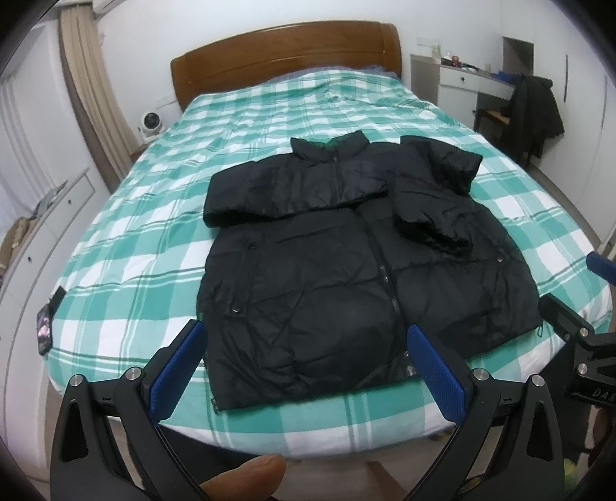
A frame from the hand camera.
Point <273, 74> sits 1368 millimeters from the camera.
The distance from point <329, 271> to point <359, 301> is 57 millimeters.
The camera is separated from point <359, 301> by 274 millimeters.
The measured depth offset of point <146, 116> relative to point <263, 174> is 917 millimeters.
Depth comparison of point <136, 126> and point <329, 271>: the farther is point <136, 126>.
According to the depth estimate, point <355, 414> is 222 millimeters from the camera.
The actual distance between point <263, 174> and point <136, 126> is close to 2090 millimeters.
